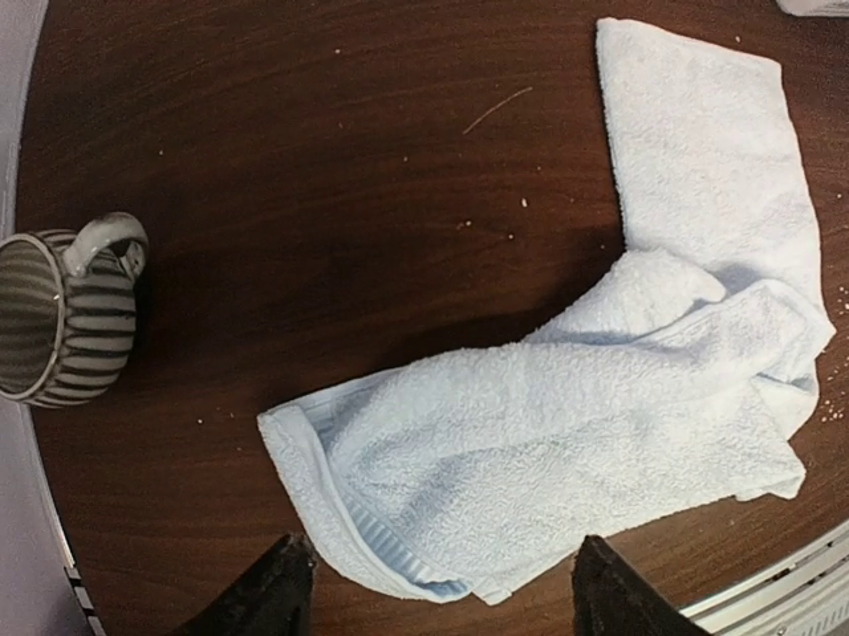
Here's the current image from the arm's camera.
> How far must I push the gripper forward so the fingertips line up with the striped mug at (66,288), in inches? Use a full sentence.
Depth-wise, along the approach, the striped mug at (66,288) lies in front of the fingers by 3.6 inches.
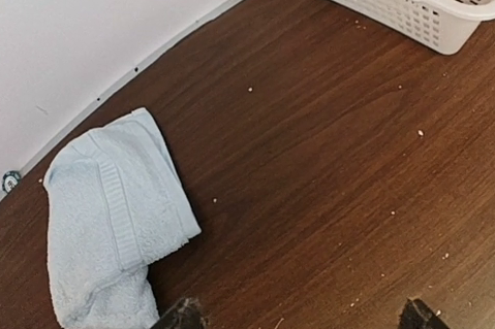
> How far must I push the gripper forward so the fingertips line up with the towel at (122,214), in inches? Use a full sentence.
Depth-wise, along the approach, the towel at (122,214) lies in front of the fingers by 6.8 inches.
